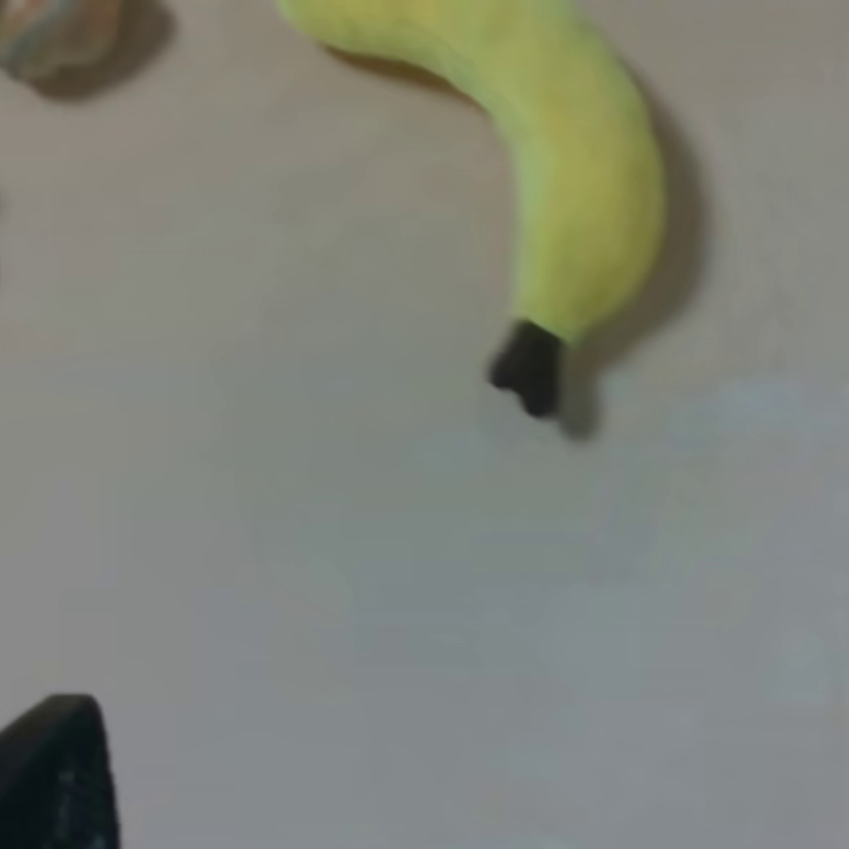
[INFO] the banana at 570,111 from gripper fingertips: 27.7 cm.
